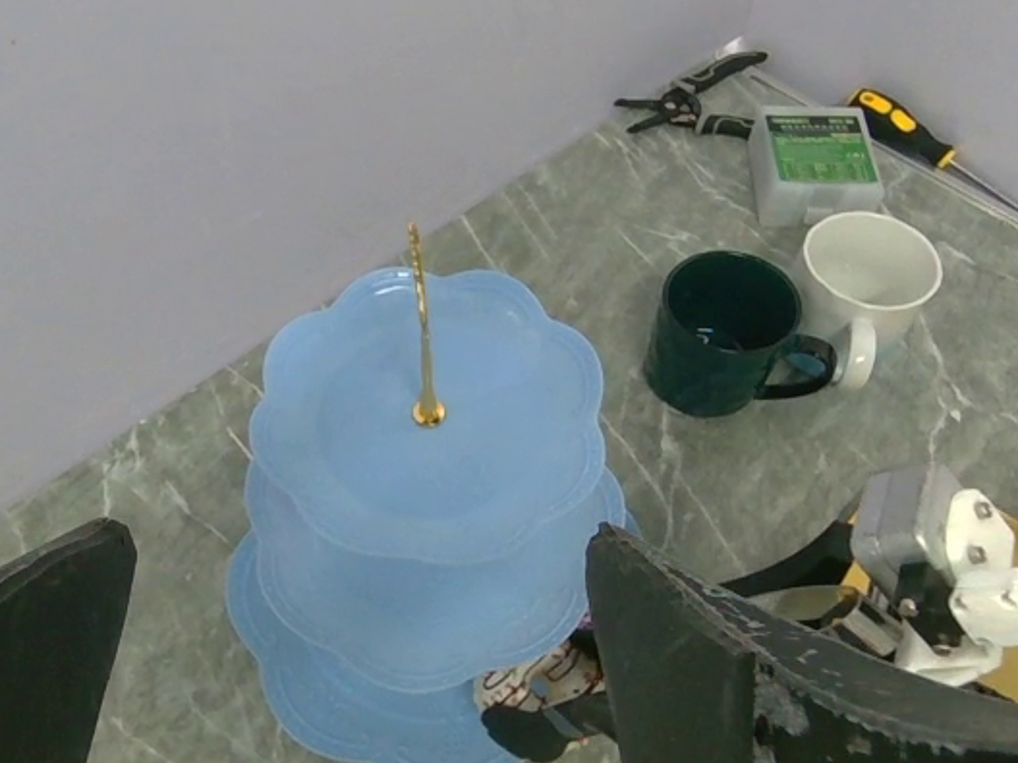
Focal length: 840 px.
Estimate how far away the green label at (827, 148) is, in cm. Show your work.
Actual size ~ 7.5 cm
Edge pixels: (773, 148), (868, 148)
Size in pixels = 868 - 773 = 95 px
Distance from the camera = focal length * actual size / size in pixels = 840 * 7.5 / 95 = 66.3 cm
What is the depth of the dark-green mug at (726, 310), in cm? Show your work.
Actual size ~ 10.6 cm
Edge pixels: (711, 251), (749, 400)
Size in pixels = sqrt((749 - 711)**2 + (400 - 251)**2) = 154 px
Distance from the camera = focal length * actual size / size in pixels = 840 * 10.6 / 154 = 57.8 cm
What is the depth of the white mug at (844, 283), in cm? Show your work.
Actual size ~ 8.4 cm
Edge pixels: (803, 251), (905, 329)
Size in pixels = sqrt((905 - 803)**2 + (329 - 251)**2) = 128 px
Distance from the camera = focal length * actual size / size in pixels = 840 * 8.4 / 128 = 55.1 cm
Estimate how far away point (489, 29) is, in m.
0.613
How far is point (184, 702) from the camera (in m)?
0.520
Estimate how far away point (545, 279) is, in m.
0.679
